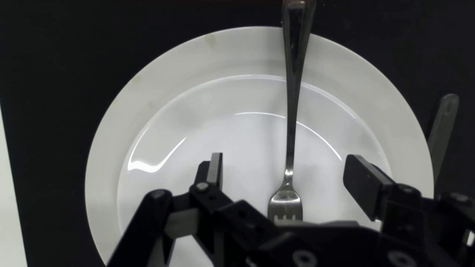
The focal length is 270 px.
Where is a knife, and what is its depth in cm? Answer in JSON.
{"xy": [443, 129], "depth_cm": 19.9}
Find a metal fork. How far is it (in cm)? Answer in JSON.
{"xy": [291, 122], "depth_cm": 18.2}
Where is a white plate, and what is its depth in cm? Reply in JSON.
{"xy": [177, 70], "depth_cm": 18.1}
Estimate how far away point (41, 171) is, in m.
0.222
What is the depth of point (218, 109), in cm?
19.0
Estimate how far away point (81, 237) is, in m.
0.234
